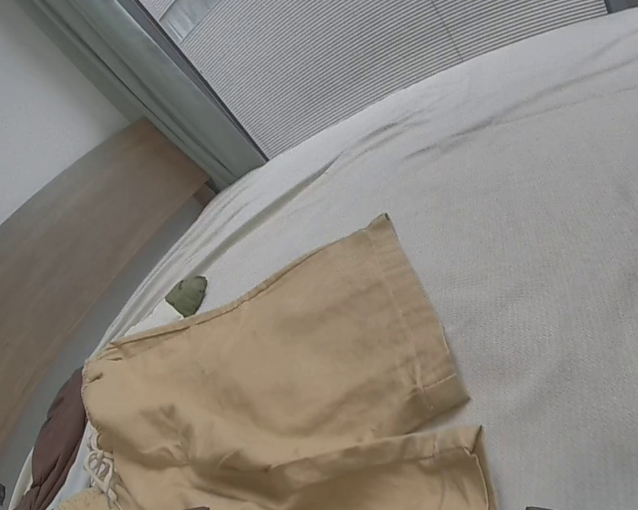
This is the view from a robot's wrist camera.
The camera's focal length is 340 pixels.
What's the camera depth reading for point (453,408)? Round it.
0.14 metres, roughly.
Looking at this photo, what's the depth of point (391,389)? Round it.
Looks like 0.17 metres.
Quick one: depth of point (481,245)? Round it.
0.23 metres from the camera.
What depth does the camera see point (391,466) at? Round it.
0.13 metres or so.
